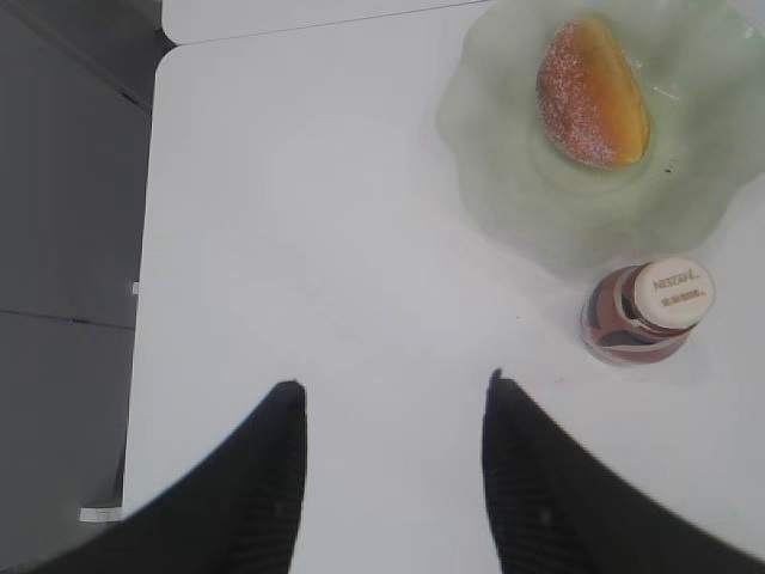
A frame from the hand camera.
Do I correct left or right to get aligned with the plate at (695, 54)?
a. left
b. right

b

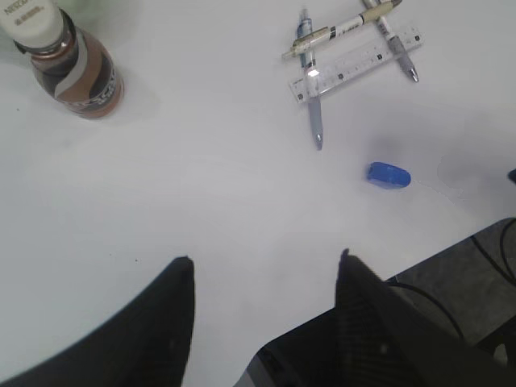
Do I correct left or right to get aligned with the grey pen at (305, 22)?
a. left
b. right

b

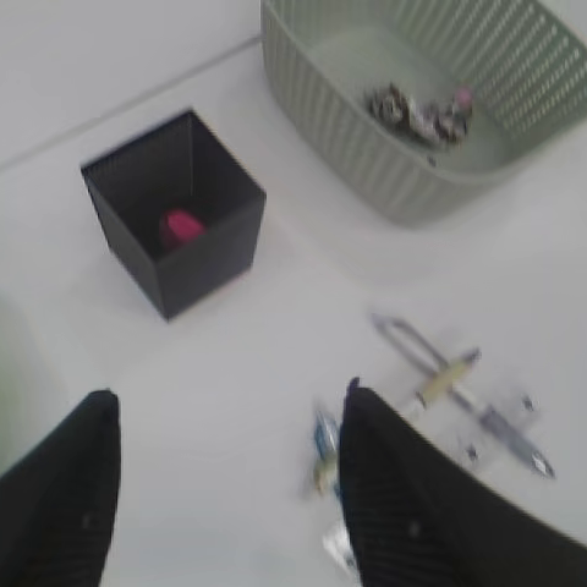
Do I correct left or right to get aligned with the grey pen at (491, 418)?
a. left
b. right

b

